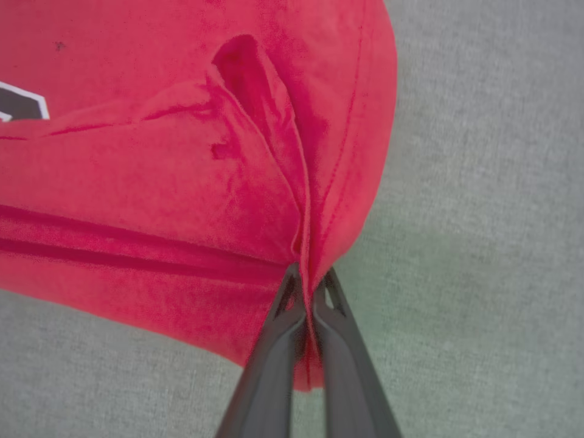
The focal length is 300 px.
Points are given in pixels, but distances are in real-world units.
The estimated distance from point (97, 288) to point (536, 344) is 0.20 m.
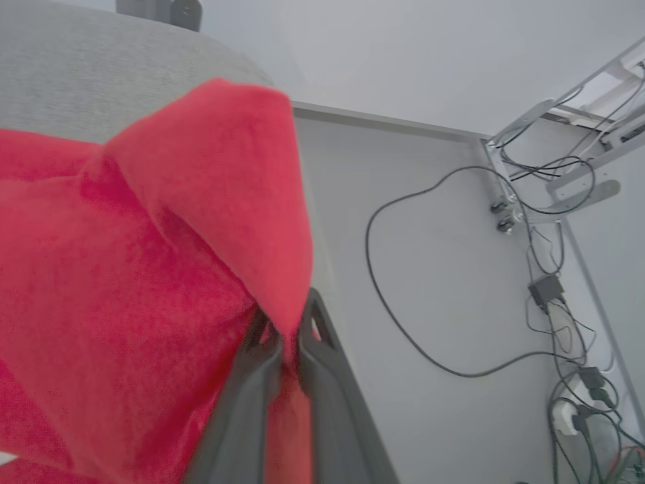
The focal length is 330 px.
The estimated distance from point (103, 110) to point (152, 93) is 0.04 m.
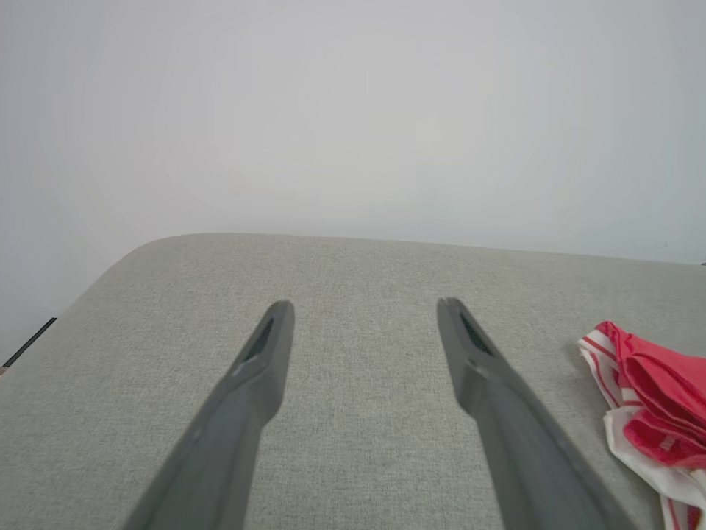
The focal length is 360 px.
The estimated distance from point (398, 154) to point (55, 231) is 0.63 m.
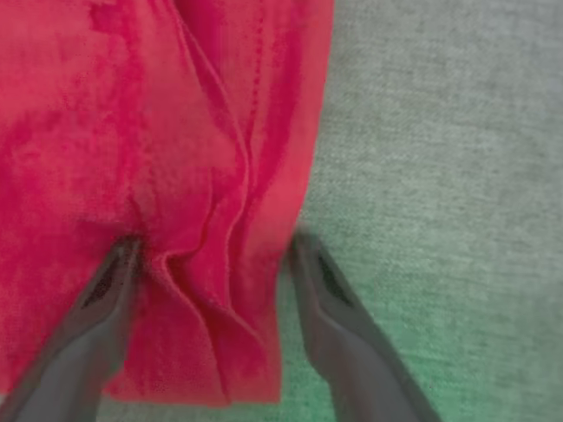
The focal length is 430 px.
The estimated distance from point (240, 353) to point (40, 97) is 0.07 m.
